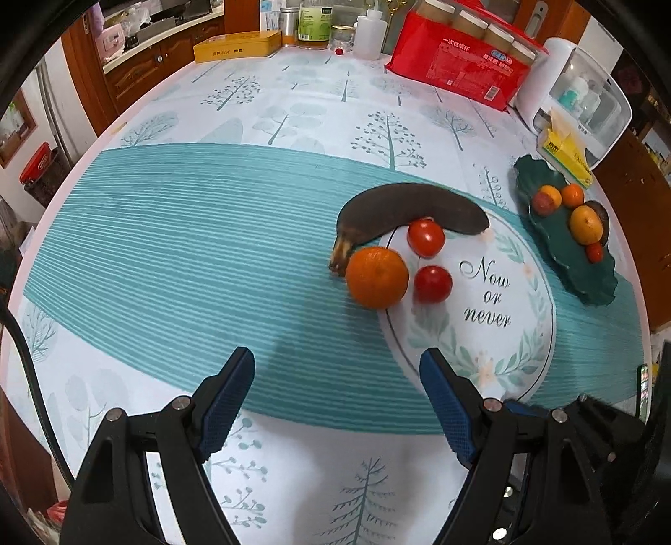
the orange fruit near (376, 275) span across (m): 0.04
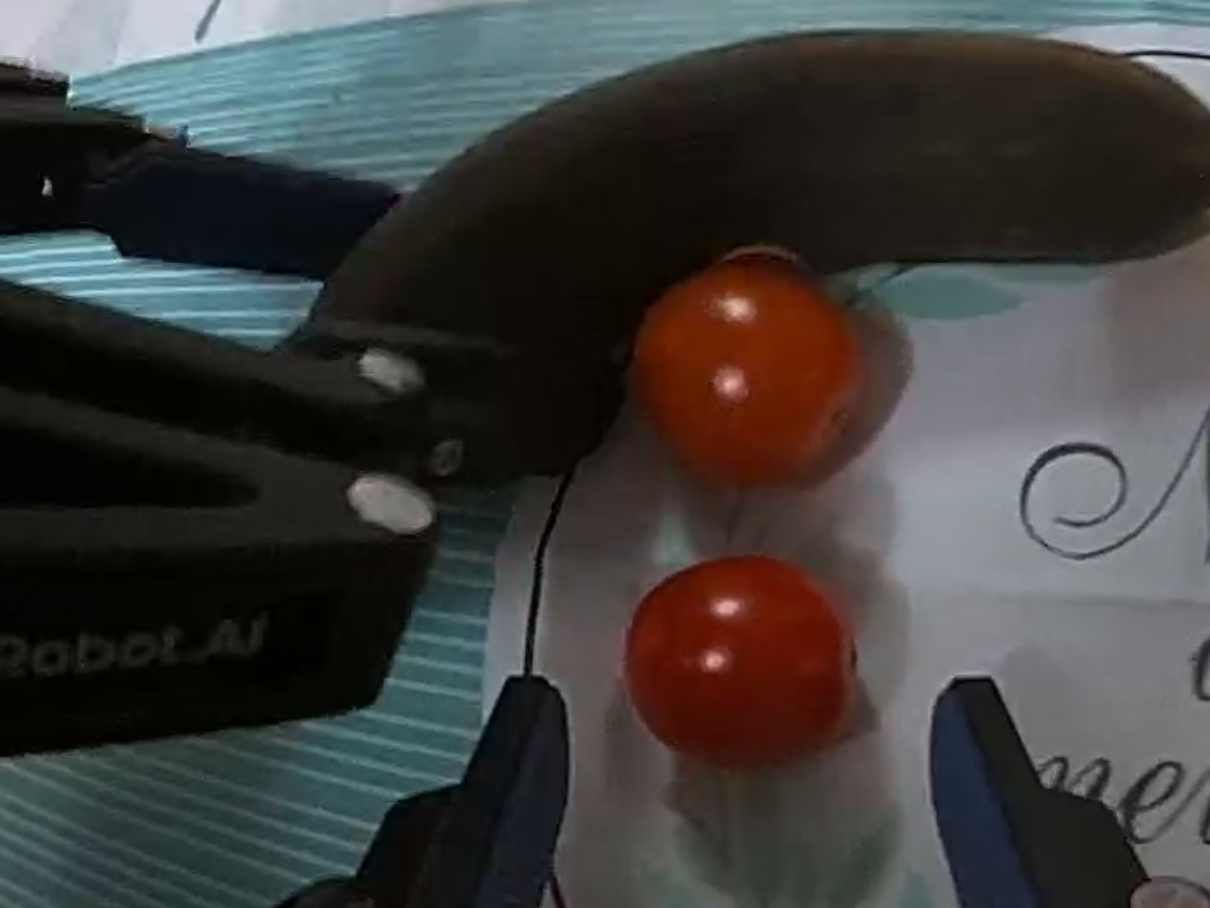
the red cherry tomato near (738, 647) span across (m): 0.03
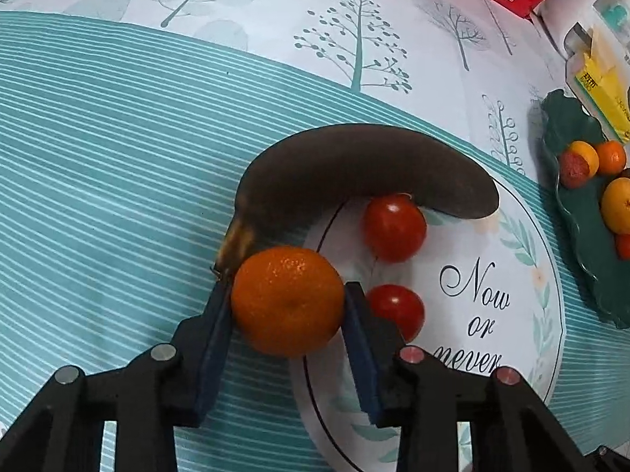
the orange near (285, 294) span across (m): 0.04
